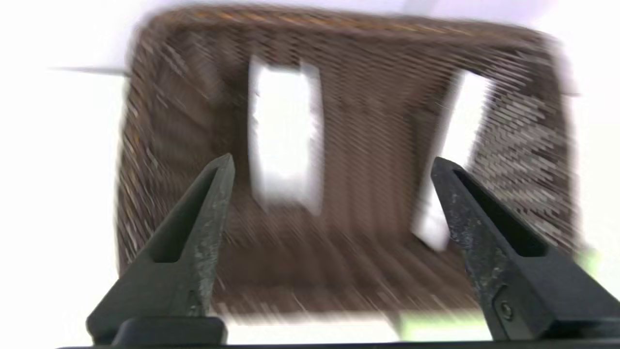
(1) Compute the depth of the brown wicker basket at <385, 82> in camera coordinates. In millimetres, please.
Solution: about 283 mm
